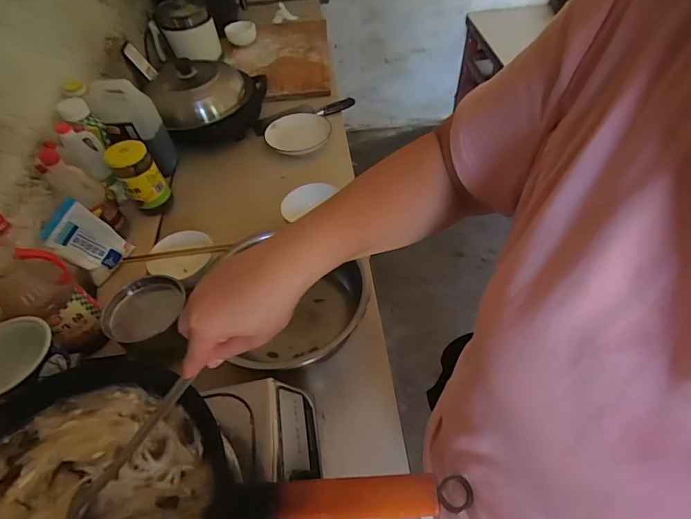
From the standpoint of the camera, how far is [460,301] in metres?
1.605

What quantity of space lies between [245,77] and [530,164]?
3.552 ft

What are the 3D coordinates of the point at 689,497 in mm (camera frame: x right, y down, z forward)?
(148, 103, 163)

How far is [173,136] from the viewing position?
106.3 centimetres

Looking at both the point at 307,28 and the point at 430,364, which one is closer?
the point at 430,364

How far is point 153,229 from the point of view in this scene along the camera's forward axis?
935mm

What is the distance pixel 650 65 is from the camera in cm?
18.3

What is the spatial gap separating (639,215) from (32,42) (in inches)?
43.37

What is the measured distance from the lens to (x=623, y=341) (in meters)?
0.190

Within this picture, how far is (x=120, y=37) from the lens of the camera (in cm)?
124.9

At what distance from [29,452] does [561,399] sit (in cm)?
52.3

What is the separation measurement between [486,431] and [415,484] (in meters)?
0.084

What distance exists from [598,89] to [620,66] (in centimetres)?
1.4

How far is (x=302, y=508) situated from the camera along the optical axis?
32.9 cm

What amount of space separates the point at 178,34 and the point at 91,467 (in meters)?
1.430

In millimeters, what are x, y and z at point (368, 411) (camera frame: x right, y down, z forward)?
(40, 267, 688)

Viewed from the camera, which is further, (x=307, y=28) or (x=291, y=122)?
(x=307, y=28)

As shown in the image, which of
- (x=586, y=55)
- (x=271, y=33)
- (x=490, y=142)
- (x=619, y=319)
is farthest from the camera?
(x=271, y=33)

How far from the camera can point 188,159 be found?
3.516 feet

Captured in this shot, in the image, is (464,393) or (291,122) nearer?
(464,393)

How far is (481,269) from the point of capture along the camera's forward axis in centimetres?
166.4

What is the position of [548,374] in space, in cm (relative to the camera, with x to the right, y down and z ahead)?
(11.6, 6.6, 22.2)

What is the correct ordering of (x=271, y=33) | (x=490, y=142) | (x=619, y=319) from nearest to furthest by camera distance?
(x=619, y=319) < (x=490, y=142) < (x=271, y=33)
